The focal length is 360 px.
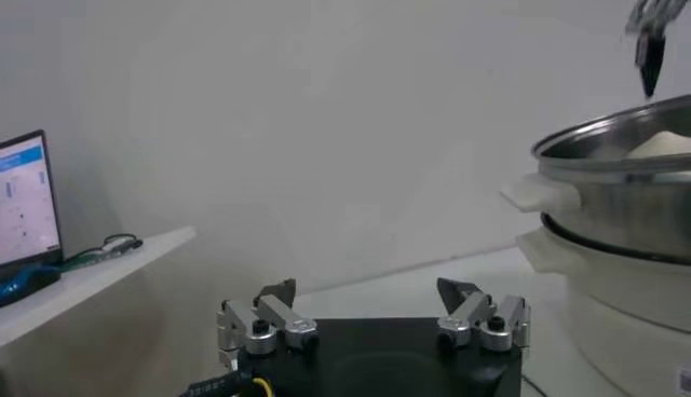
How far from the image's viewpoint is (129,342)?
0.810m

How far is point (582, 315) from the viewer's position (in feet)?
1.095

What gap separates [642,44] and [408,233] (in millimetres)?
445

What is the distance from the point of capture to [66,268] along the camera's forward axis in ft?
1.769

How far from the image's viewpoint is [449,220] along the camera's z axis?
67.5 cm

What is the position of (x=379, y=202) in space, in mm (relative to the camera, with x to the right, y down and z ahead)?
(59, 1, 680)

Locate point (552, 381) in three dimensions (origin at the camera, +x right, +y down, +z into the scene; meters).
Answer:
(0.203, 0.179, 0.351)

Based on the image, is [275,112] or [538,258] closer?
[538,258]

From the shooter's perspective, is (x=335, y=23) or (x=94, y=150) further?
(x=94, y=150)

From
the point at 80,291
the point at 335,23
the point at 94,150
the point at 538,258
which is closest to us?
the point at 538,258

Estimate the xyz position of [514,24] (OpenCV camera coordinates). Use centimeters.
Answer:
(27.6, -29.6, 58.7)

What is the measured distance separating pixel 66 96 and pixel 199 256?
40.6 cm

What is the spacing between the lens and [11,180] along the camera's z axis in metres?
0.671

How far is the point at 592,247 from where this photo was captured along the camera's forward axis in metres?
0.283

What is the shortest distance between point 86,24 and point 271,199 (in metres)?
0.473

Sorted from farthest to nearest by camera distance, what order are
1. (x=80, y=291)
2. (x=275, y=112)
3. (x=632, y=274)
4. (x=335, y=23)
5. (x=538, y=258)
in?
(x=275, y=112)
(x=335, y=23)
(x=80, y=291)
(x=538, y=258)
(x=632, y=274)

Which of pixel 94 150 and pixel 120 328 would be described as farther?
pixel 120 328

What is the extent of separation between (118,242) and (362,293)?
43.0 centimetres

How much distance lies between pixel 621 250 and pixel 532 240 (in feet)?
0.317

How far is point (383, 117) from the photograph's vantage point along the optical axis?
643mm

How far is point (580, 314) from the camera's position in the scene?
1.110 feet

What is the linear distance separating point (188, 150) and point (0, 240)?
39.2 centimetres

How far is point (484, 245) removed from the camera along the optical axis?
680 mm
